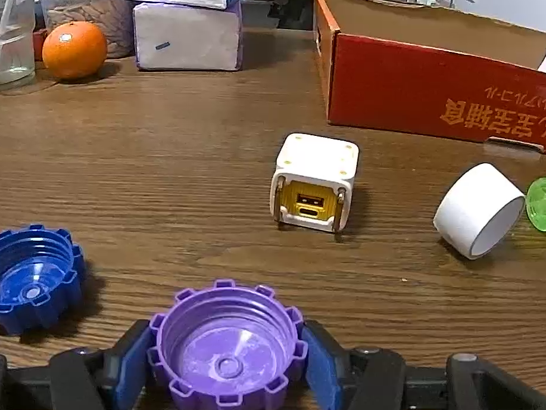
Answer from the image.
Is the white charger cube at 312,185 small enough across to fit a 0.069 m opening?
Yes
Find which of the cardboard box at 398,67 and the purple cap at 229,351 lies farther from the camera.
Probably the cardboard box.
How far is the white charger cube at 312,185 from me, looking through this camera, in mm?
214 mm from the camera.
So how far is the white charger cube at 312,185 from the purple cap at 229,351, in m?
approx 0.097 m
